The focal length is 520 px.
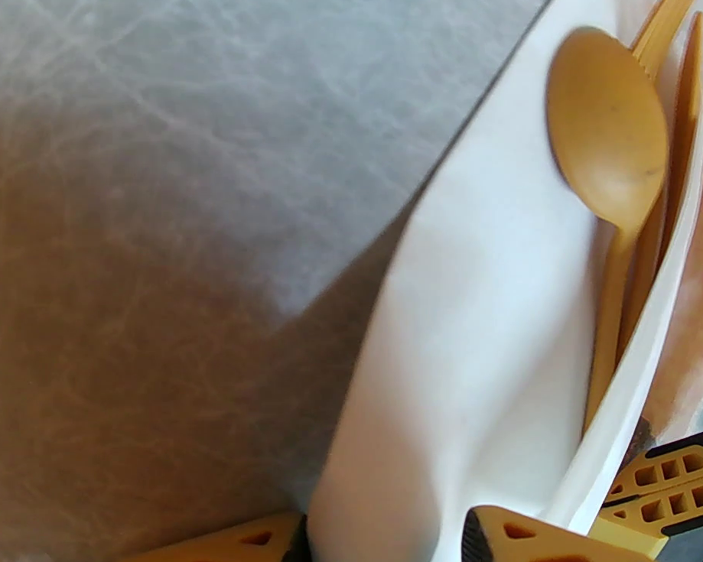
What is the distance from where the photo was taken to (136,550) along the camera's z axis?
0.240 ft

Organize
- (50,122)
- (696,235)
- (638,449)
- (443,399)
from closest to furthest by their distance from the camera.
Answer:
1. (50,122)
2. (443,399)
3. (696,235)
4. (638,449)

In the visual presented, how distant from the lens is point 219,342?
0.236 feet

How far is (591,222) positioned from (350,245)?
6.7 cm

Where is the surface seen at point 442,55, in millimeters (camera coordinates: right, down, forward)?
(15, -37, 79)

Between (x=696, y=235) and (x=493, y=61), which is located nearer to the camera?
(x=493, y=61)

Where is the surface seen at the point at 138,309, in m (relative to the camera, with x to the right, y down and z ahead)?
(-0.028, 0.004, 0.063)

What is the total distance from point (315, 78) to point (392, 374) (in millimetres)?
51

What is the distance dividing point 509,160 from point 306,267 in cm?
4.7

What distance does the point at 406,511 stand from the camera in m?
0.091

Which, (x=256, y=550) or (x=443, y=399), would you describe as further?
(x=443, y=399)

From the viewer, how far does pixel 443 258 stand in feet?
0.297

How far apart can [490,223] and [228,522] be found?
0.074 m

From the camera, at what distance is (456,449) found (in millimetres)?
102

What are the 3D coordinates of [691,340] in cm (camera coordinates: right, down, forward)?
(18.2, 3.4, 22.9)

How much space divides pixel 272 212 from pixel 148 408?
0.110 ft

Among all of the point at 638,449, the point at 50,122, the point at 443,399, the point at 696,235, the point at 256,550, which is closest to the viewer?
the point at 50,122

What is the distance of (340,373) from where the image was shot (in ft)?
0.285

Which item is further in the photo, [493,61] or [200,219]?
[493,61]

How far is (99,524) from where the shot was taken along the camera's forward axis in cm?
6.8

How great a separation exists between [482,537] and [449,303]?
43mm

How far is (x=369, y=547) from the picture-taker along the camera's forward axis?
0.087 meters

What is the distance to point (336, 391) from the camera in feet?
0.288
